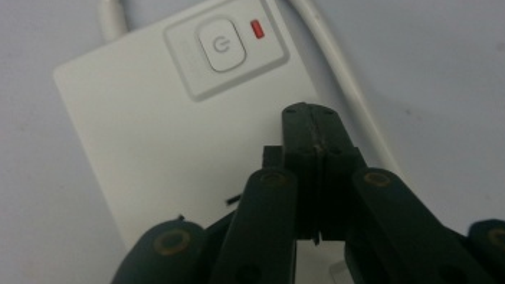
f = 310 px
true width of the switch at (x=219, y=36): 12 mm
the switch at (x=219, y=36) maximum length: 18 mm
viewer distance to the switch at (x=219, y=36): 109 mm
